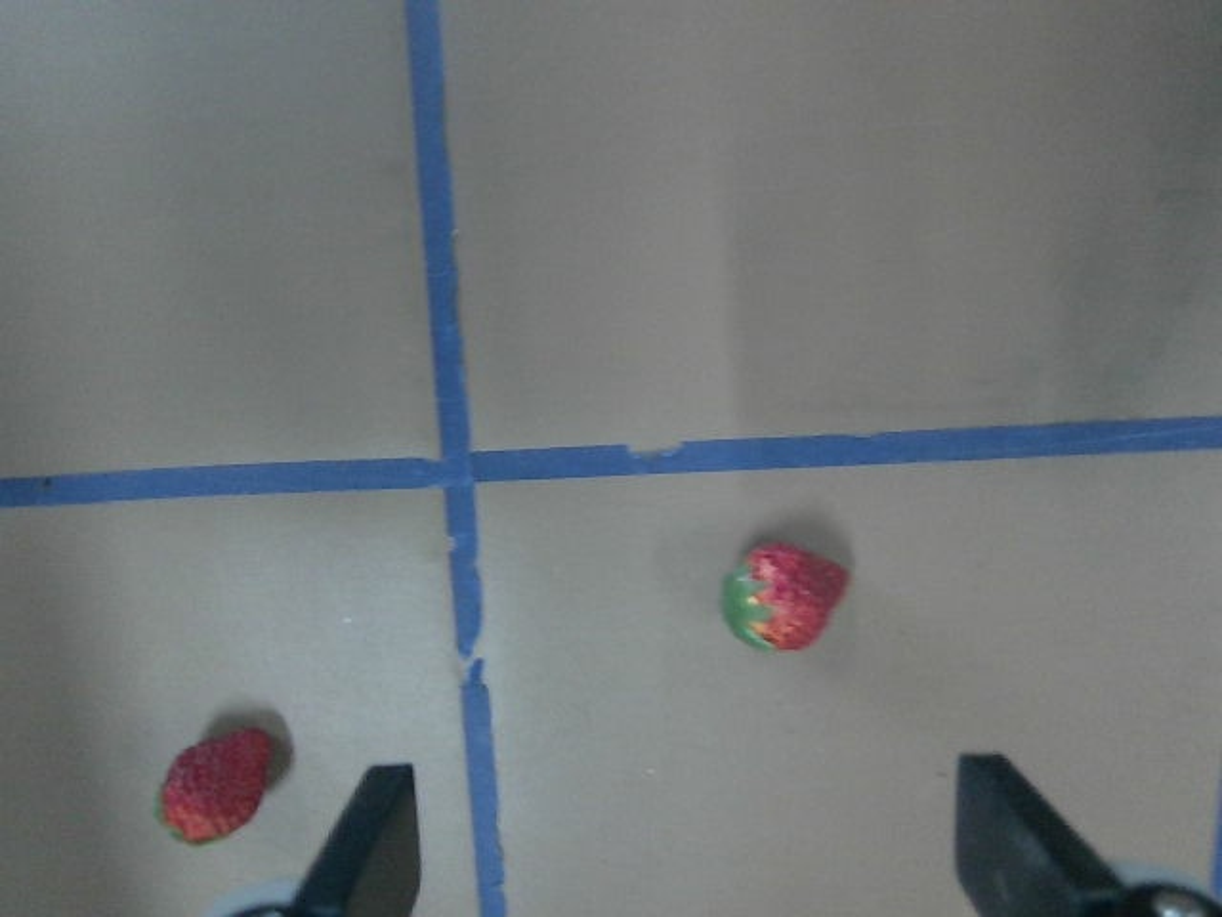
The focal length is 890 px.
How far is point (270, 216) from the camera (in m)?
0.268
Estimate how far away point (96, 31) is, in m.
0.262
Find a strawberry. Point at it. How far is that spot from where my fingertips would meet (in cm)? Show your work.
Where the fingertips would meet: pixel (681, 781), depth ≈ 16.0 cm
Strawberry: pixel (778, 600), depth ≈ 25.0 cm
Ahead = object depth − fingertip depth = 25.0 − 16.0 = 9.0 cm
Right of the fingertips ≈ 3.4 cm
Down from the fingertips ≈ -1.9 cm
Total distance = √(ahead² + right² + down²) = √(9.0² + 3.4² + (-1.9)²) = 9.8 cm
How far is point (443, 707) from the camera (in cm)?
29.4
